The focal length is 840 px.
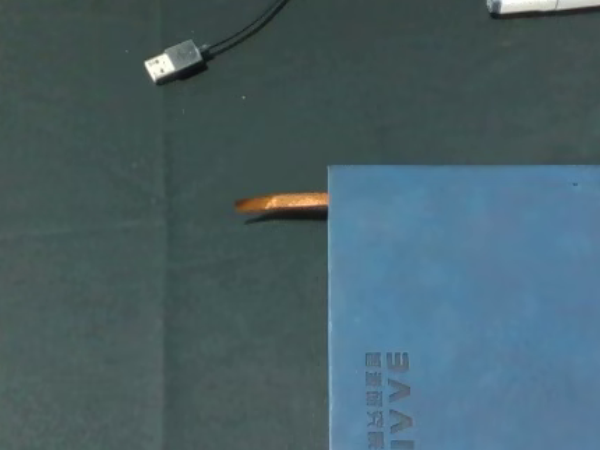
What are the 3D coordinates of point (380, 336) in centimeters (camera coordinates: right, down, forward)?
(3.4, 4.8, 36.4)

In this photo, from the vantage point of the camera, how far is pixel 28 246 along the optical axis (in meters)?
0.407

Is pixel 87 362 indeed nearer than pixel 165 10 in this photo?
Yes

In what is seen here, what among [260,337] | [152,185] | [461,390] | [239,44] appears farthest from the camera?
[239,44]

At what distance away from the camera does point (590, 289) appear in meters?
0.373

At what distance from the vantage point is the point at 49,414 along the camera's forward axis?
1.185 feet

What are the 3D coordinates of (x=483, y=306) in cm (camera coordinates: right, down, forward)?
(8.0, 3.5, 37.0)

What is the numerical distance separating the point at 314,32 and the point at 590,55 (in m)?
0.152

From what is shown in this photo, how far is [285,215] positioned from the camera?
0.413 metres

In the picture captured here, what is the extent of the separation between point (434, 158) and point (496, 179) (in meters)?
0.037

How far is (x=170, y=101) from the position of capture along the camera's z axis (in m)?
0.454

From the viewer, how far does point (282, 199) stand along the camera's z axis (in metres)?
0.409

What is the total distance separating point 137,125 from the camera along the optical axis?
0.447 metres

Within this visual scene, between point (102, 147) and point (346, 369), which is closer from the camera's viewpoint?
point (346, 369)

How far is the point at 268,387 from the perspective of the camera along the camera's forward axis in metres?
0.365

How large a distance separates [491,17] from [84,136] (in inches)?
9.29

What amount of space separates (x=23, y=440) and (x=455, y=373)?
7.17 inches

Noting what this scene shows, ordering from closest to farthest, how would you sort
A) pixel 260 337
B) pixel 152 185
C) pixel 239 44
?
1. pixel 260 337
2. pixel 152 185
3. pixel 239 44

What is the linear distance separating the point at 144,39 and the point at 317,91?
0.105 m

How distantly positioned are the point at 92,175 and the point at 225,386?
0.444ft

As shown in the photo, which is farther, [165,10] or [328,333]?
[165,10]

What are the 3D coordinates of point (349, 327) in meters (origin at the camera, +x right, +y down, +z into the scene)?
(0.021, 0.044, 0.366)

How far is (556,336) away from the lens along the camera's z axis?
0.362m
